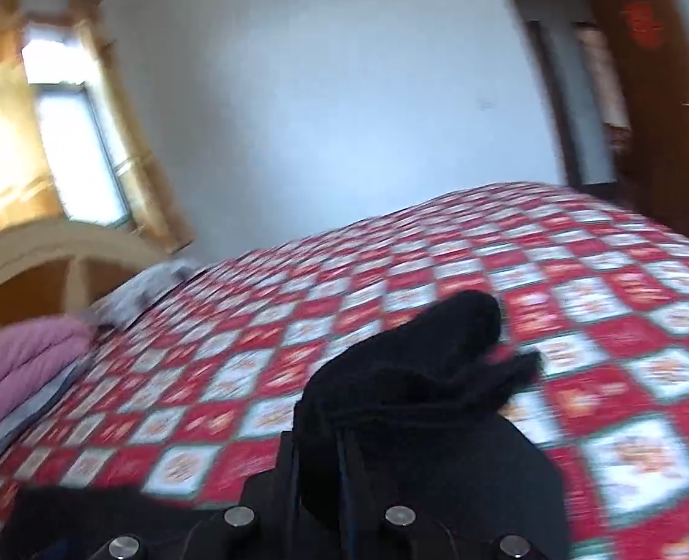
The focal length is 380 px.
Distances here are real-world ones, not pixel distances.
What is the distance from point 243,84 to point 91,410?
85.83 inches

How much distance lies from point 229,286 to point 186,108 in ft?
5.643

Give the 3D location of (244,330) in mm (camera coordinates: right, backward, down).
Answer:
(-203, -741, 101)

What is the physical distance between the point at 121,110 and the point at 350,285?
178.5 cm

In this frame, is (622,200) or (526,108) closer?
(526,108)

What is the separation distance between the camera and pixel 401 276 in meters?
0.770

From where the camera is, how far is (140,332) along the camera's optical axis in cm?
101.4

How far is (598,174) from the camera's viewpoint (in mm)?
3377

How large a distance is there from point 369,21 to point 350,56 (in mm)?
282

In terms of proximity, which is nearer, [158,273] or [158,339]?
[158,339]

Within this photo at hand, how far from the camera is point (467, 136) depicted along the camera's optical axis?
2.186m

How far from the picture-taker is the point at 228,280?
1.287m

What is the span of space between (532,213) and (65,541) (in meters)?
1.163

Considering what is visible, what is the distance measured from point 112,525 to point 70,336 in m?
0.763

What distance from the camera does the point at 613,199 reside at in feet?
9.957

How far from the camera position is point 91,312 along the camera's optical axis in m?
1.185

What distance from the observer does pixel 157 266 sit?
142.3cm

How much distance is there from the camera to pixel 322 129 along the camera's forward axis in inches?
87.63

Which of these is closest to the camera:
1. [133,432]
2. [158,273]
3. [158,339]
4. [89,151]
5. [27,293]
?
[133,432]

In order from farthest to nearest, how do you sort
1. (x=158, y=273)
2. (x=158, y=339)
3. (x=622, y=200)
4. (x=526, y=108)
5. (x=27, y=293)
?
(x=622, y=200) → (x=526, y=108) → (x=158, y=273) → (x=27, y=293) → (x=158, y=339)

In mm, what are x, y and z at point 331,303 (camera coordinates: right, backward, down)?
(-25, -767, 47)

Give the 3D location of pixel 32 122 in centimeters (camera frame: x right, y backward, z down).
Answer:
(-130.1, -111.1, -77.0)

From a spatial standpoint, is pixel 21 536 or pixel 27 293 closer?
pixel 21 536
